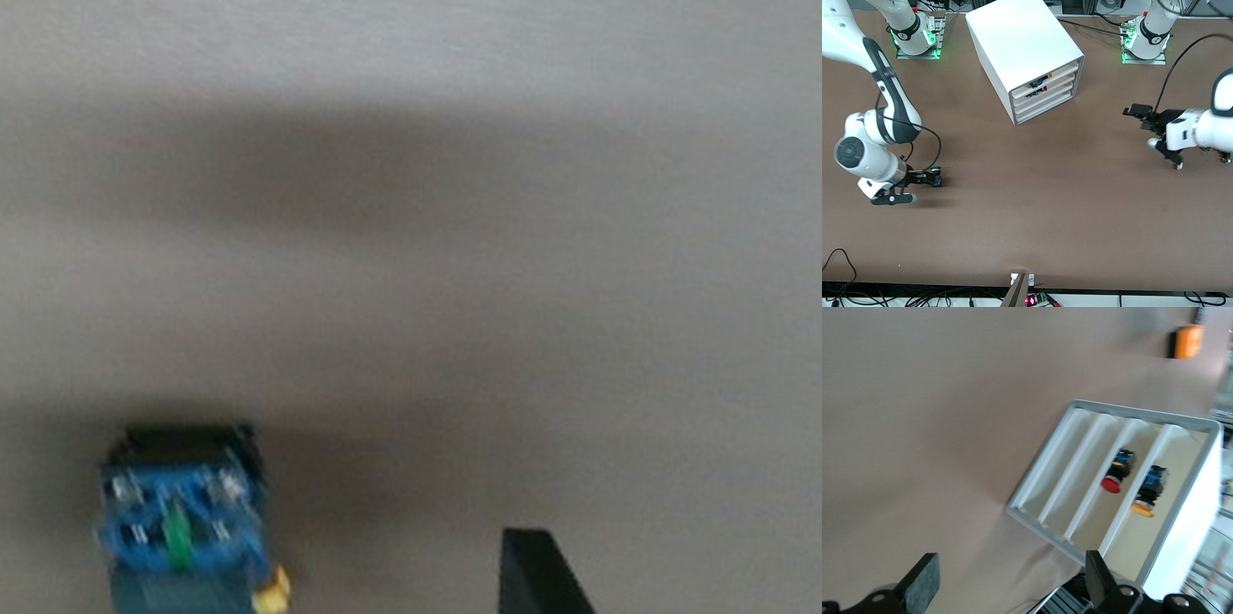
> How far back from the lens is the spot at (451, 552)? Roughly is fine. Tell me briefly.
Approximately 0.25 m.
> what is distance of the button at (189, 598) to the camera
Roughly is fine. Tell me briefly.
Around 0.22 m.
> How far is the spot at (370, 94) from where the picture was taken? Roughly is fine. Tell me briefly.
Estimated at 0.22 m.
